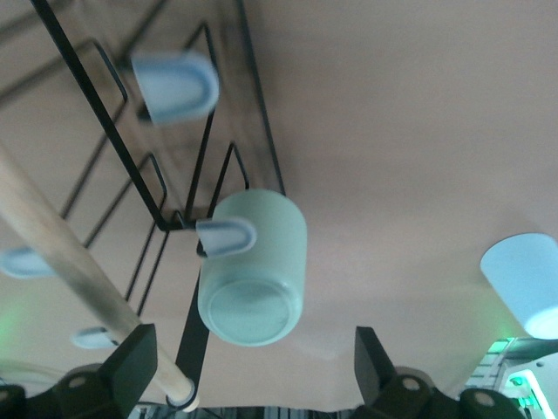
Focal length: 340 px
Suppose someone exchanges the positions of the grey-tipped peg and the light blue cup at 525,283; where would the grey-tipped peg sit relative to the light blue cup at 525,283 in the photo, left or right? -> right
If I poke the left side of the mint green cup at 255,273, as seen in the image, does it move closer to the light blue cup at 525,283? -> yes
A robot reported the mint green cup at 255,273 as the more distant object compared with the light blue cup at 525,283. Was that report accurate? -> no
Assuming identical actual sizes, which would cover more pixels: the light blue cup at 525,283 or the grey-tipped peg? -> the grey-tipped peg
